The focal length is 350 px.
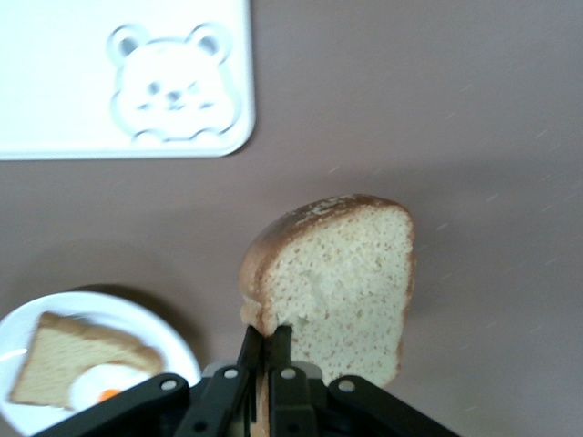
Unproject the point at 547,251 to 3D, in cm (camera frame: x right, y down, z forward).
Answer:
(26.6, 3.3, 36.6)

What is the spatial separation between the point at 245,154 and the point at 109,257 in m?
0.18

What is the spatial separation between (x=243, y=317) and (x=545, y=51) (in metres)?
0.35

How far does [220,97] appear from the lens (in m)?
0.32

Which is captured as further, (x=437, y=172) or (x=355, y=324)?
(x=437, y=172)

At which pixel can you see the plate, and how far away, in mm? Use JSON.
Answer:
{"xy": [18, 332], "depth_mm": 362}

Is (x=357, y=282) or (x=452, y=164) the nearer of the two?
(x=357, y=282)

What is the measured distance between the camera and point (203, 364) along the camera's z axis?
40.8 cm

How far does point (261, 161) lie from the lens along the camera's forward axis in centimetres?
33.9

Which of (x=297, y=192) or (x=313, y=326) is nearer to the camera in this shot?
(x=313, y=326)

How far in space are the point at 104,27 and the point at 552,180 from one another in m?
0.44

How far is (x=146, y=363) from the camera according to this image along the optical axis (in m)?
0.36

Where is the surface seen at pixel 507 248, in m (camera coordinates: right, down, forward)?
(0.223, 0.029, 0.364)

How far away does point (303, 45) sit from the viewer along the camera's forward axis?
0.31m

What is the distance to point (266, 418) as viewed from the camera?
0.435ft

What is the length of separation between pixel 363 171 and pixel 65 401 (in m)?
0.40

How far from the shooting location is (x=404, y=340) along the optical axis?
0.40 meters

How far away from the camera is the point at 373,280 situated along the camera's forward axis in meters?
0.17
